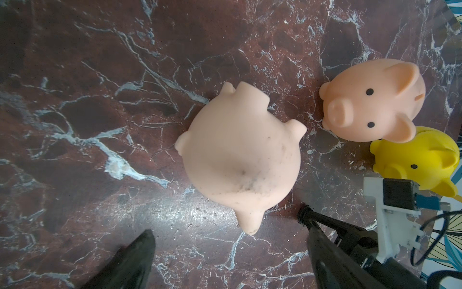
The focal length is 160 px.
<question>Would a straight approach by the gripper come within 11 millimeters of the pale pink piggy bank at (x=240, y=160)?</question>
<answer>No.</answer>
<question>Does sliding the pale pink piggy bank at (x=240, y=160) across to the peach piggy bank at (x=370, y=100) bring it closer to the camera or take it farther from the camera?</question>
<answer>farther</answer>
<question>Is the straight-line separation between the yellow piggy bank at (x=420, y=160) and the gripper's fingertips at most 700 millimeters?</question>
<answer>Yes.</answer>
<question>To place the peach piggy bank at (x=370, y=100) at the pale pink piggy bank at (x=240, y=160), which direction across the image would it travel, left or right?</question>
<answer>left</answer>
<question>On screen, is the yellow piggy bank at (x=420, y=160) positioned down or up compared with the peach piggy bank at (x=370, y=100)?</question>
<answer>down</answer>
